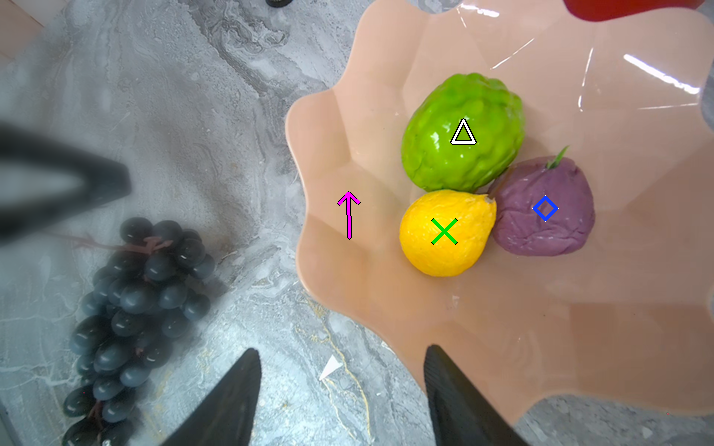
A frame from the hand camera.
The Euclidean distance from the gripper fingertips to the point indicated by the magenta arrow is 10.9 cm.
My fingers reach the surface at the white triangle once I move 7.0 cm right, 6.6 cm up and 8.0 cm forward.
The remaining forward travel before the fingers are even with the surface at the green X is 6.1 cm.
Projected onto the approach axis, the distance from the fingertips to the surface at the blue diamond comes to 5.9 cm.
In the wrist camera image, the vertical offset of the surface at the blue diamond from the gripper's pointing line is 3.2 cm up.
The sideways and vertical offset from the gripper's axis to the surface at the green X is 6.1 cm right and 1.8 cm up.
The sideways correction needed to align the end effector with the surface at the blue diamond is 11.3 cm right.
